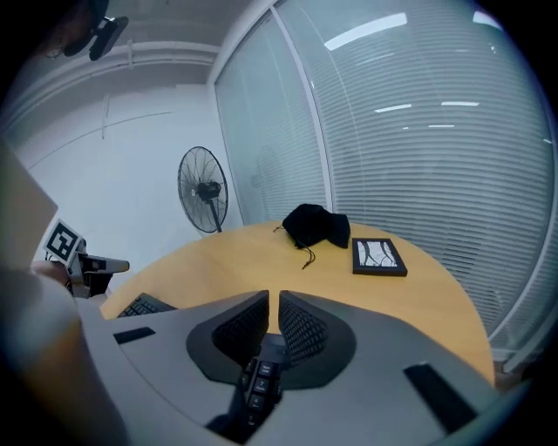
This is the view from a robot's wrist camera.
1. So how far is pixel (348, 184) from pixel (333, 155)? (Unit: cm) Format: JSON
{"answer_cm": 16.3}
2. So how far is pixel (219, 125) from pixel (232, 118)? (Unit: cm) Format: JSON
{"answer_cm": 39.0}
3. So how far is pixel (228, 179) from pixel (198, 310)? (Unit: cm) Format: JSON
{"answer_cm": 151.6}
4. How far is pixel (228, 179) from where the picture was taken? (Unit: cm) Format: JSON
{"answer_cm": 138.4}
